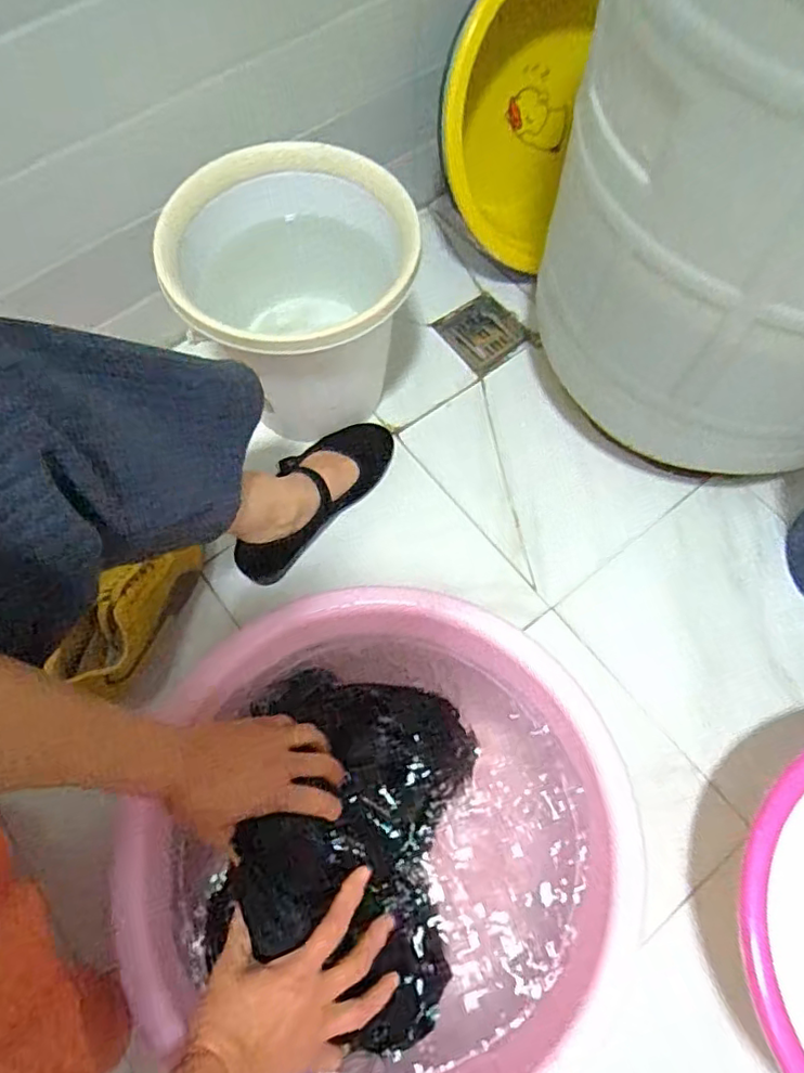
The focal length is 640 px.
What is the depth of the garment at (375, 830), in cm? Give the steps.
Edges: (407, 684), (342, 1045)
True size ≈ 31.0 cm
Size in the image = √((407 − 342)² + (1045 − 684)²) = 367 px
Depth = focal length × true size ÷ size in the image = 640 × 31.0 ÷ 367 = 54.1 cm
